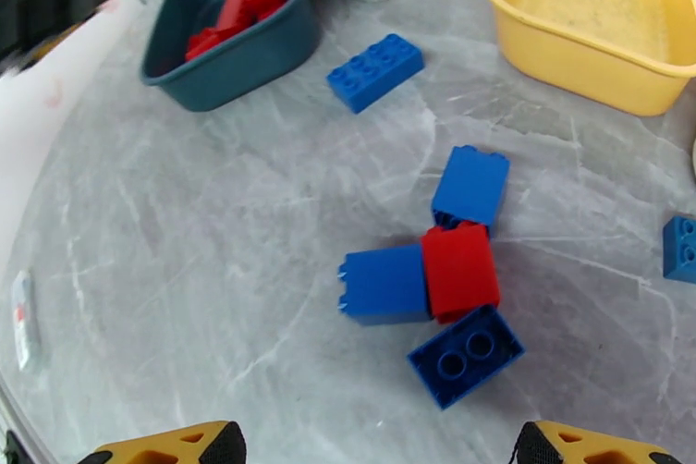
Counting pixel columns from the left edge, does the side-lying blue lego at pixel [689, 246] come after the middle column?
A: yes
B: no
A
In image pixels, stepping by dx = x of the red lego at pixel [457, 256] minus x of the side-lying blue lego at pixel [689, 246] moves you which way, right or left?
A: left
B: right
A
If a crop mistakenly cut the red lego at pixel [457, 256] out of the photo, which half was kept, right or left?
A: left
B: right
A
